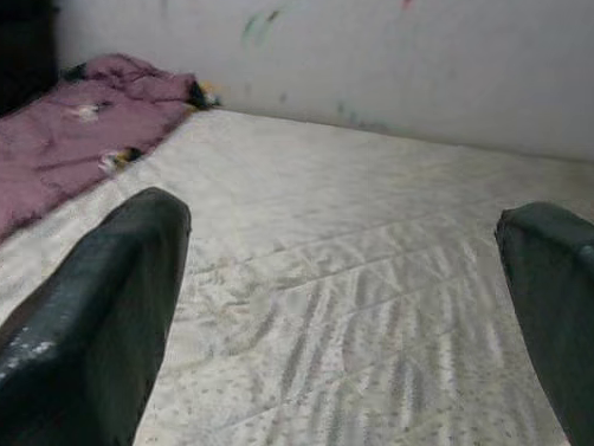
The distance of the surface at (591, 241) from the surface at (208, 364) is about 57.5 centimetres.
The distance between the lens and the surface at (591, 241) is 7.5 centimetres.
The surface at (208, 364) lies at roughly 60.1 centimetres from the camera.
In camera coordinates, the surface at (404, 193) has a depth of 100.8 centimetres.
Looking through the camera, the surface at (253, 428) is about 52.9 centimetres away.
